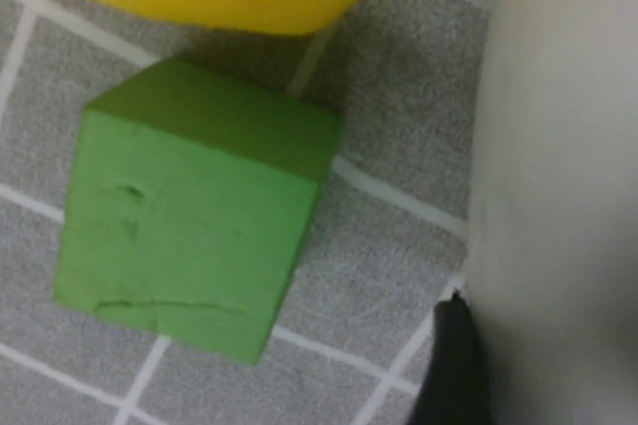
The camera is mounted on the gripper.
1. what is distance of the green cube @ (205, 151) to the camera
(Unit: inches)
3.8 in
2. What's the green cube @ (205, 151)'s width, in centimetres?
3.5 cm
